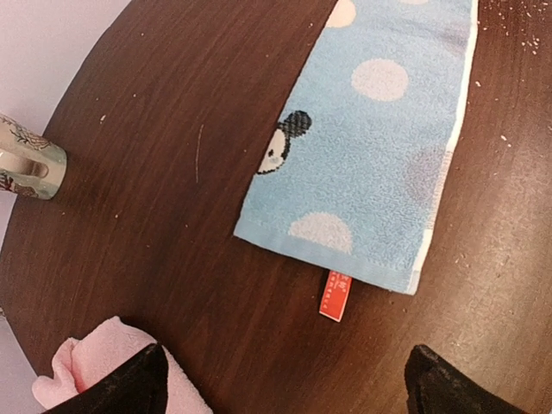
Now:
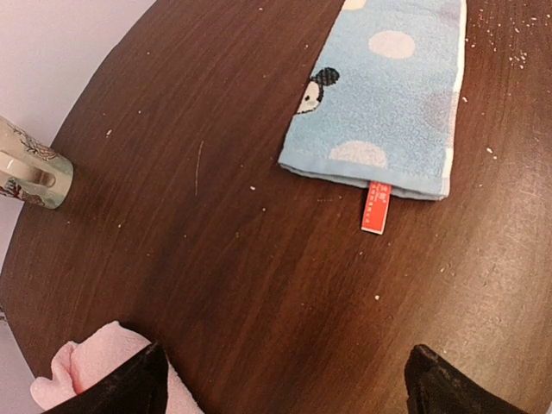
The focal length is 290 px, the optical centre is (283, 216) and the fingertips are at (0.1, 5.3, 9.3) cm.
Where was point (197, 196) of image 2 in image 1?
[198, 183]
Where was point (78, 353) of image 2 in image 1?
[78, 350]
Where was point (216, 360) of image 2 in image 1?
[223, 356]
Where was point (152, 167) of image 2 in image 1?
[149, 153]
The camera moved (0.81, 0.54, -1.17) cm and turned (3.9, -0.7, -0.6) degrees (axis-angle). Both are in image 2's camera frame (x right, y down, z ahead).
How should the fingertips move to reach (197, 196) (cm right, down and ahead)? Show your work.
Same point in image 1: (198, 183)
Lens distortion: small
Corrected for the turn = (198, 183) rotated by (-3.9, 0.7, 0.6) degrees = (203, 202)
Shift in x = 203 − 197 = 6 px, too small to triangulate
Depth by eye ≈ 24.6 cm
Right of the camera ≈ -7.5 cm
Down from the camera ≈ -1.7 cm
Offset = (right, down, depth) − fingertips = (-7.5, -1.7, 24.6) − (0.1, 5.3, 9.3) = (-7.6, -7.0, 15.3) cm
Would closing now pinch that exact spot? no
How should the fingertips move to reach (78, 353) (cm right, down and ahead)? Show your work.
Same point in image 1: (78, 350)
Lens distortion: too large to triangulate
Depth by eye ≈ 22.0 cm
Right of the camera ≈ -20.7 cm
Down from the camera ≈ 13.8 cm
Offset = (right, down, depth) − fingertips = (-20.7, 13.8, 22.0) − (0.1, 5.3, 9.3) = (-20.8, 8.5, 12.7) cm
Would closing now pinch that exact spot? no
